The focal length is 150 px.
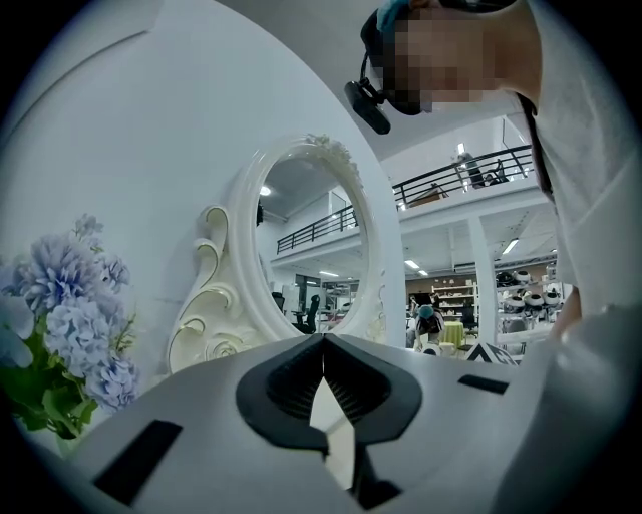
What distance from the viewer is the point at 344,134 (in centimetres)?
67.2

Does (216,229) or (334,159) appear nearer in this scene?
(216,229)

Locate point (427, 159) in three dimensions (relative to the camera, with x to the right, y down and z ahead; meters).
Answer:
(3.037, -2.838, 3.312)

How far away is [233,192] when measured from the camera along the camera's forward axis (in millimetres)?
242

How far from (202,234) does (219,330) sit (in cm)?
15.3

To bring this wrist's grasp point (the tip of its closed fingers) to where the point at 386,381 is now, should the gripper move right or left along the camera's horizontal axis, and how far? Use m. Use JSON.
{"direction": "right", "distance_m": 0.018}

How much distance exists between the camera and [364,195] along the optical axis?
58.9 centimetres

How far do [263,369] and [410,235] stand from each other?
12.013 ft

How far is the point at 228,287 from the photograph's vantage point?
0.705 ft

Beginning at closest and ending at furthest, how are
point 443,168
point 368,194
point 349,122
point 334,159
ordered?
point 334,159, point 368,194, point 349,122, point 443,168

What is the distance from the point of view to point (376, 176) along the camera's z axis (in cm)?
90.6

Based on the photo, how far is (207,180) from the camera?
0.714 feet

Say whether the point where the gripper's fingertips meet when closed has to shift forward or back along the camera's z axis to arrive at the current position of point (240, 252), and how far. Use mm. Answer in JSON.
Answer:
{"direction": "forward", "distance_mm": 122}

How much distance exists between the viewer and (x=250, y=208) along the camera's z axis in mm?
256

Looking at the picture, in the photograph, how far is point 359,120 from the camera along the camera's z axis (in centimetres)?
294.9

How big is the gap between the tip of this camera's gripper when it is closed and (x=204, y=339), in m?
0.20

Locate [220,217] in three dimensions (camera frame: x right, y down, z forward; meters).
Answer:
(-0.162, -0.067, 0.214)

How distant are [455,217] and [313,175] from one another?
309.9cm

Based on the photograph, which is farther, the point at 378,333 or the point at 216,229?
the point at 378,333

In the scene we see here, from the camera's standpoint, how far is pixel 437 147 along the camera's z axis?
9.721 feet

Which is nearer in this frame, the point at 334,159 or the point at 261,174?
the point at 261,174

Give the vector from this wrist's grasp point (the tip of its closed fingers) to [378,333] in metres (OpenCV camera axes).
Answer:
(0.209, 0.229, 0.405)

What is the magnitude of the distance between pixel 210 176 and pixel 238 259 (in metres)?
0.17

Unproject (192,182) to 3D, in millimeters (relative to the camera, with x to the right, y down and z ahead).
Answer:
(-224, -133, 199)

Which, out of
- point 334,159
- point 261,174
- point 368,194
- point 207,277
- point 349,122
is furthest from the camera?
point 349,122

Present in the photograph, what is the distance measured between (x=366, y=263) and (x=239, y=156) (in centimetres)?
53.8
